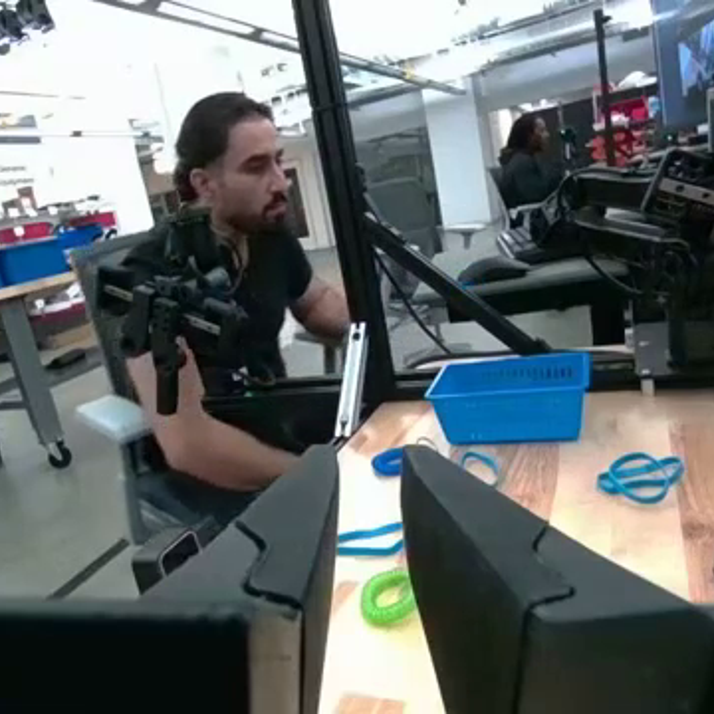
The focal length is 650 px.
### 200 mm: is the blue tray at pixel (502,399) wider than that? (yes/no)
No.

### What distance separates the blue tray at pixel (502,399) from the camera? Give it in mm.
620

